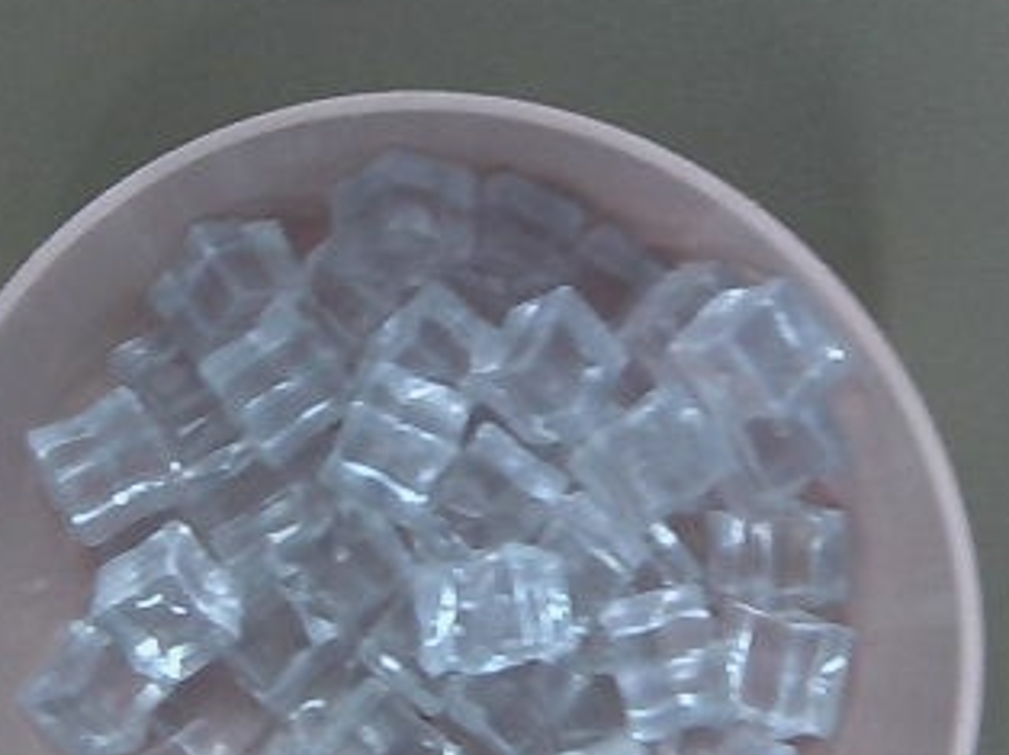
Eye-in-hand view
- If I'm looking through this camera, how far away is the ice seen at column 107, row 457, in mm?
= 307
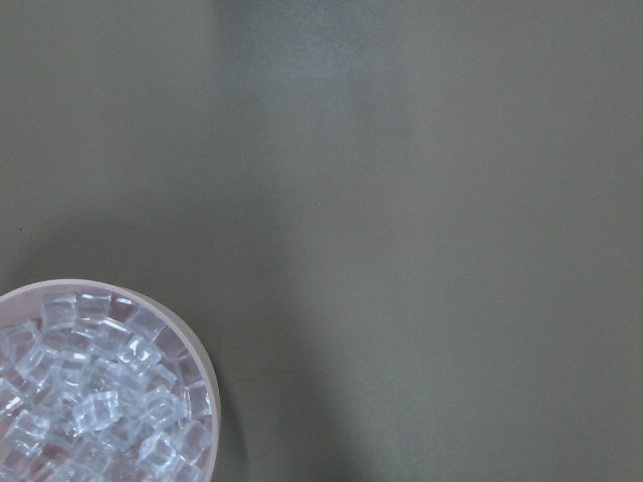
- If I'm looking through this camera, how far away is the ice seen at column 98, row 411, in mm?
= 336
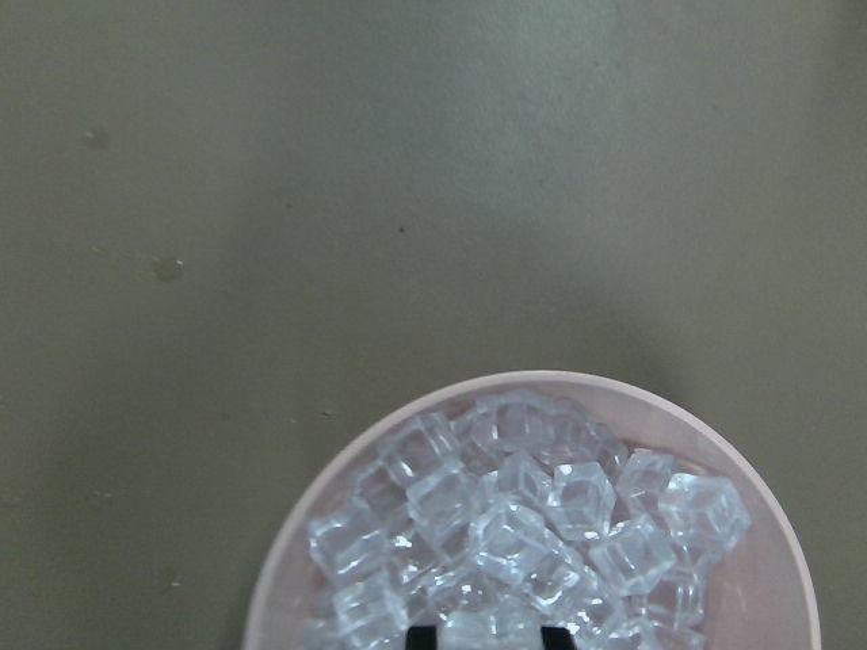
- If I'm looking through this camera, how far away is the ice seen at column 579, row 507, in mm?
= 253
